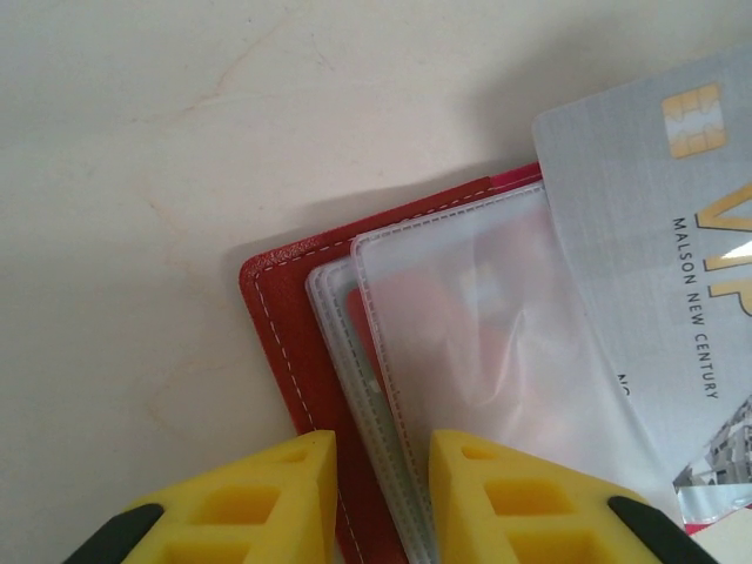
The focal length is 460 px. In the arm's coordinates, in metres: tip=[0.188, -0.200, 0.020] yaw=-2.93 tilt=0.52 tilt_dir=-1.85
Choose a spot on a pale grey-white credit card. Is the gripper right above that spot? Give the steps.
Pale grey-white credit card: pixel (646, 161)
Going straight down, the gripper lands at: (384, 453)
Gap right in the image ≈ 0.046 m
Gap up in the image ≈ 0.057 m
Image right, in the arm's axes = (cos(yaw), sin(yaw)) = (cos(-2.93), sin(-2.93)) = (-0.978, -0.210)
Image up, in the arm's axes = (-sin(yaw), cos(yaw)) = (0.210, -0.978)
Move = gap right · image right + gap up · image up = 0.046 · (-0.978, -0.210) + 0.057 · (0.210, -0.978) = (-0.033, -0.065) m
Target = tip + move = (0.188, -0.200) + (-0.033, -0.065) = (0.155, -0.265) m
Length of the move = √((-0.033)² + (-0.065)²) = 0.073 m
Lined up (within 0.02 m)? 0.073 ≥ 0.02, so no
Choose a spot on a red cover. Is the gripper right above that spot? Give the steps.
Red cover: pixel (273, 276)
Going straight down, the gripper lands at: (384, 453)
Gap right in the image ≈ -0.021 m
Gap up in the image ≈ 0.036 m
Image right, in the arm's axes = (cos(yaw), sin(yaw)) = (cos(-2.93), sin(-2.93)) = (-0.978, -0.210)
Image up, in the arm's axes = (-sin(yaw), cos(yaw)) = (0.210, -0.978)
Move = gap right · image right + gap up · image up = -0.021 · (-0.978, -0.210) + 0.036 · (0.210, -0.978) = (0.028, -0.031) m
Target = tip + move = (0.188, -0.200) + (0.028, -0.031) = (0.216, -0.231) m
Length of the move = √(0.028² + (-0.031)²) = 0.042 m
Lined up (within 0.02 m)? 0.042 ≥ 0.02, so no
